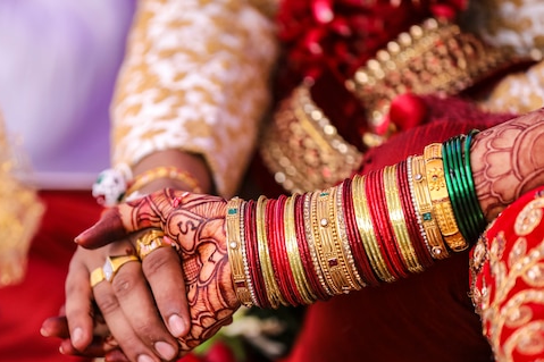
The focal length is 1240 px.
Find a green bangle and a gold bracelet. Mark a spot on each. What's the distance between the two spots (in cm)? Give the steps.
Green bangle: pixel (454, 187), depth ~ 67.8 cm
Gold bracelet: pixel (266, 257), depth ~ 71.9 cm
Gap in the image plane ~ 10.7 cm
Depth gap = 71.9 - 67.8 = 4.1 cm
Total distance = sqrt(gap in the image plane**2 + depth gap**2) = sqrt(10.7**2 + 4.1**2) = 11.5 cm
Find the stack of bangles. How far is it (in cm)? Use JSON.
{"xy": [356, 228], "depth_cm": 70.1}
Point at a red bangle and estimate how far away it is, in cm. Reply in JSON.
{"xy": [383, 224], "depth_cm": 69.4}
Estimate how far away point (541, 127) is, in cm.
67.4
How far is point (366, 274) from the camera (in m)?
0.713
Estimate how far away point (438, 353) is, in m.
0.861
